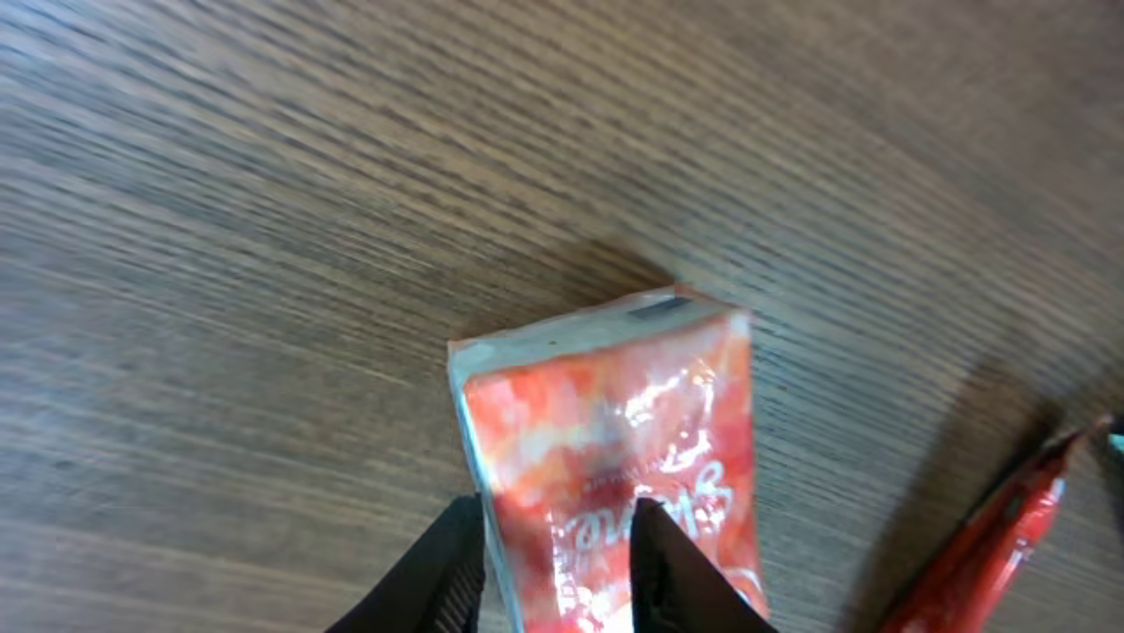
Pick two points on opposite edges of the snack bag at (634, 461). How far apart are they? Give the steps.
Physical size: about 4.9 cm
Opposite edges: (476, 482), (753, 446)
Apparent size = sqrt((753 - 476)^2 + (482 - 446)^2) = 279 px
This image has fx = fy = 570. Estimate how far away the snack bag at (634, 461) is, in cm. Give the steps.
Distance from the camera = focal length * physical size / apparent size = 570 * 4.9 / 279 = 10.0 cm
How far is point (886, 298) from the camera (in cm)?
13.7
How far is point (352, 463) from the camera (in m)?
0.116
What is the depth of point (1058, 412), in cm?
16.2
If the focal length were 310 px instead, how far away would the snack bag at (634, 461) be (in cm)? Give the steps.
Distance from the camera = focal length * physical size / apparent size = 310 * 4.9 / 279 = 5.4 cm
